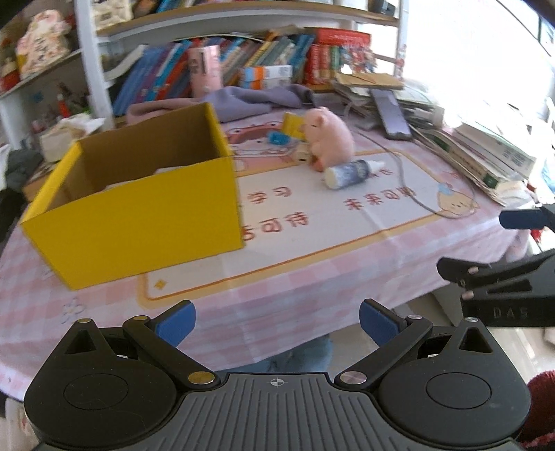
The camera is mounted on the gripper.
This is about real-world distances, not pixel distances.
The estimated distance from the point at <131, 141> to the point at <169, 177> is 222 millimetres.
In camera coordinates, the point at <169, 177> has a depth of 202 millimetres.
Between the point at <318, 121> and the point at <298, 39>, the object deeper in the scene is the point at <298, 39>.
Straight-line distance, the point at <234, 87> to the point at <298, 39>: 309 millimetres.
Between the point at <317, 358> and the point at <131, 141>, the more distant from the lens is the point at <317, 358>.
